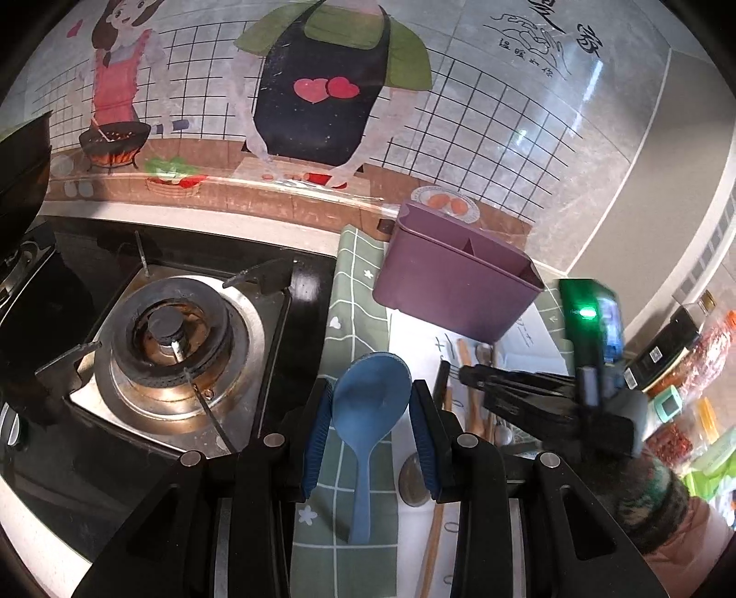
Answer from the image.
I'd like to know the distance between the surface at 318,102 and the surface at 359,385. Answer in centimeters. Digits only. 35.9
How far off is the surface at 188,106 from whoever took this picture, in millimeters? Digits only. 271
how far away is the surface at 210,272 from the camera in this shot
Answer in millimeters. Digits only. 289
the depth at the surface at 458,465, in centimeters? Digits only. 7.0
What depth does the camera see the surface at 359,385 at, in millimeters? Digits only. 126
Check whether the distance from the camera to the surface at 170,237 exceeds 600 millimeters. no
